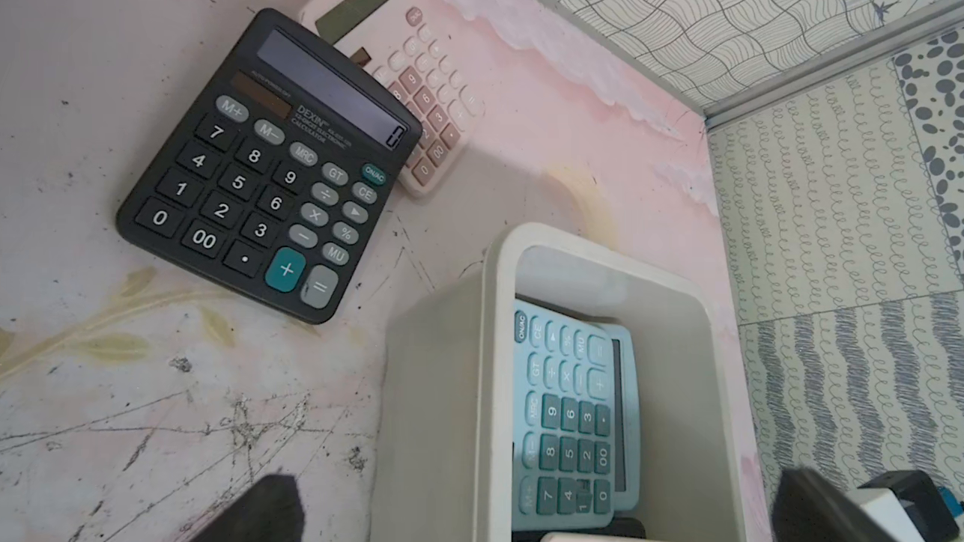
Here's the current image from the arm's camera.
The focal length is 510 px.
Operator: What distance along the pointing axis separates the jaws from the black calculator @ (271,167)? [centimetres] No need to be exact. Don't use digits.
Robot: twenty-one centimetres
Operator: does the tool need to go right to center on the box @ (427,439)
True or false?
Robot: false
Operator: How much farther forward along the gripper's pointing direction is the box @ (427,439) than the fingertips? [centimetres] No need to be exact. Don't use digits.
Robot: twelve centimetres
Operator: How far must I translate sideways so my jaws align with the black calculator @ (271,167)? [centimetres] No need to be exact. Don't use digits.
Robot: sixteen centimetres left
